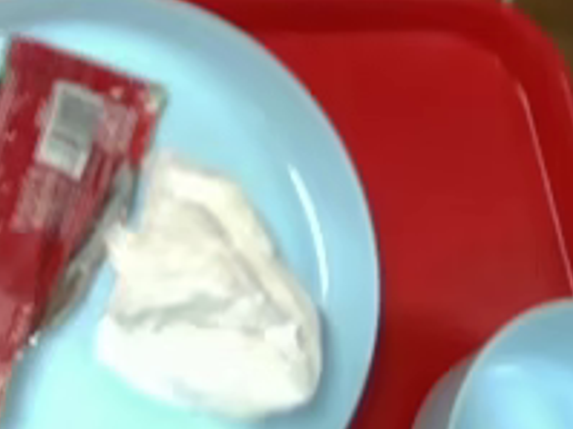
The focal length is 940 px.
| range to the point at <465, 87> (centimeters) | 37 |
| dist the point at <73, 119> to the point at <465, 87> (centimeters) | 16 |
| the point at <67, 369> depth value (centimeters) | 29 |
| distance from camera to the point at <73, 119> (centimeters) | 30 |
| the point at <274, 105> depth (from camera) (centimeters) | 32 |
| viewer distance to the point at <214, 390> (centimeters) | 30 |
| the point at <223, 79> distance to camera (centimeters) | 32 |
